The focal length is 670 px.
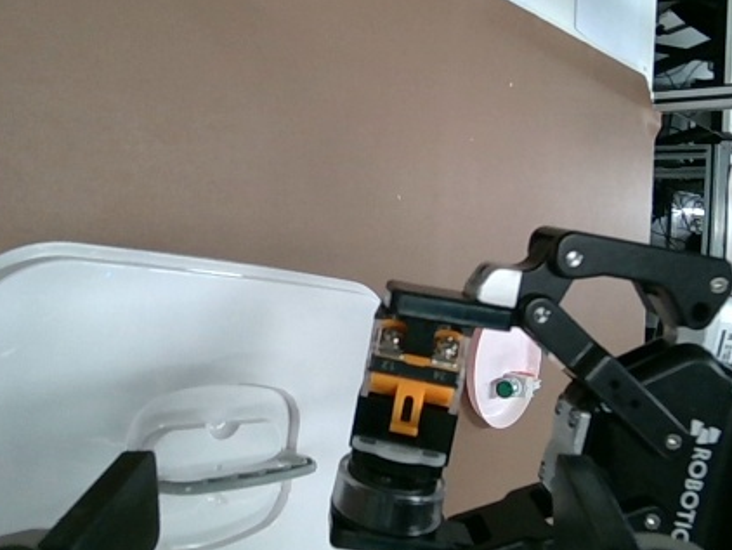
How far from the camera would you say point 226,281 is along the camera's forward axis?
0.399 m

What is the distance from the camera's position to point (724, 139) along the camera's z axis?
1899 mm

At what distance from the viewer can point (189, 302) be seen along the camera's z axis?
38.1 centimetres

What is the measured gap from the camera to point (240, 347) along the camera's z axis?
41.1 centimetres

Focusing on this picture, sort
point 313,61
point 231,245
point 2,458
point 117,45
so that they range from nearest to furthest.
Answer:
point 2,458
point 117,45
point 231,245
point 313,61

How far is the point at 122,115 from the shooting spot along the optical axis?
0.503 meters

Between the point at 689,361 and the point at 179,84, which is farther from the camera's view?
the point at 179,84

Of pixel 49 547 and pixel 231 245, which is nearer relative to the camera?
pixel 49 547

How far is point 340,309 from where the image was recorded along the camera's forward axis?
473 mm

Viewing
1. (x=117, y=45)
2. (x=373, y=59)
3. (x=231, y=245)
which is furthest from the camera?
(x=373, y=59)

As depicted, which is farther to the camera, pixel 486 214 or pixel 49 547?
pixel 486 214

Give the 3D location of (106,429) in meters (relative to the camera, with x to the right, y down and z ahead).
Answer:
(-0.131, 0.078, 0.352)

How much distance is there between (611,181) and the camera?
1215 millimetres

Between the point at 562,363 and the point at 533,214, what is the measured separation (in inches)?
32.48

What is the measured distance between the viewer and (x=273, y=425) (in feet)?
1.438

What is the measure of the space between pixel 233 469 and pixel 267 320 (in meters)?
0.092

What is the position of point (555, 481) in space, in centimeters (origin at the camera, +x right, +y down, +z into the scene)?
(4.1, 4.5, 14.6)

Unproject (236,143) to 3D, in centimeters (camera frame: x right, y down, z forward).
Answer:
(-11.2, -11.5, 58.4)

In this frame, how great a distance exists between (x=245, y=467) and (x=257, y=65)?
1.145 ft

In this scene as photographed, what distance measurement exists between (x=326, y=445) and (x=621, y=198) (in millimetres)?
975

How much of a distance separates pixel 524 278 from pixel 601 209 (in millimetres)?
1051

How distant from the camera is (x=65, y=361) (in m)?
0.332

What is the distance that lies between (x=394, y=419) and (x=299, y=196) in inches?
18.33
